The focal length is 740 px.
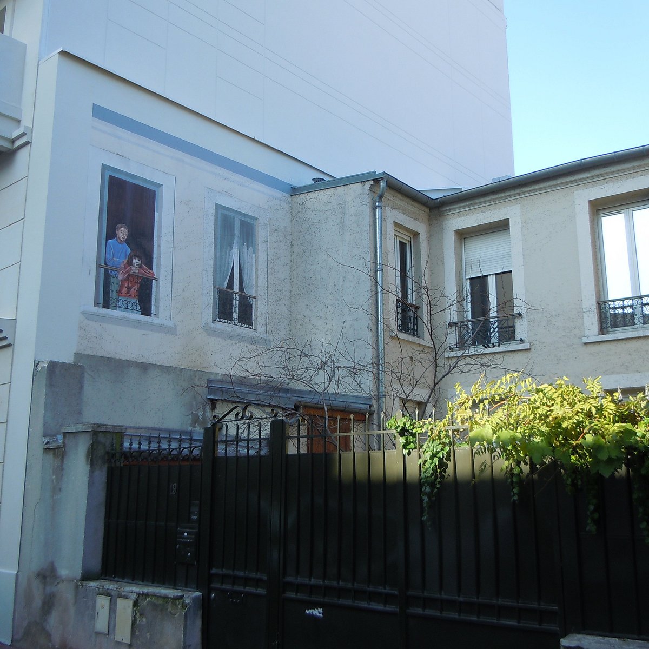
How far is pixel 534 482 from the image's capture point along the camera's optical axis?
5.36 meters

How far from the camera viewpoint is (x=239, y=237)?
41.7 ft

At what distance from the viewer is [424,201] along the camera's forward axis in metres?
13.9

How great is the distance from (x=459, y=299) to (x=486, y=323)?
0.73m

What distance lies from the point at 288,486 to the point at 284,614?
1.13 meters

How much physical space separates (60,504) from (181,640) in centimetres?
252

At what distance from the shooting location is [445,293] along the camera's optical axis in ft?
45.4

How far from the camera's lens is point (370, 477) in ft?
20.9

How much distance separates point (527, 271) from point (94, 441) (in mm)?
7836

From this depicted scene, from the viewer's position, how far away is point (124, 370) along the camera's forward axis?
404 inches

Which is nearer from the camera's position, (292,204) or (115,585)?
(115,585)

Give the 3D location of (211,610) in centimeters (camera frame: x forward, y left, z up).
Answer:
(734, 112, -282)

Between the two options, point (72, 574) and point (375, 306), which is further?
point (375, 306)

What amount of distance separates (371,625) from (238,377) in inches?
248

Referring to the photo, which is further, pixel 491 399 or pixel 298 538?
pixel 298 538

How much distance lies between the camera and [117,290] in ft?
34.8

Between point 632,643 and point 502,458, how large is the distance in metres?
1.44

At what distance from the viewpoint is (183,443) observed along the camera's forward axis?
33.3 feet

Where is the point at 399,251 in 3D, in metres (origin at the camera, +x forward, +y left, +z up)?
(13.81, -1.39, 1.35)

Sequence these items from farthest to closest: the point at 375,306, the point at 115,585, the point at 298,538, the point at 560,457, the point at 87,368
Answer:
the point at 375,306
the point at 87,368
the point at 115,585
the point at 298,538
the point at 560,457

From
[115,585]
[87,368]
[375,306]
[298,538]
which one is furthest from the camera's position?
[375,306]

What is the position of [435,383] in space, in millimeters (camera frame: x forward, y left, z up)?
(9102, -1358, -717)

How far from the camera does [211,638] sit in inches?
285
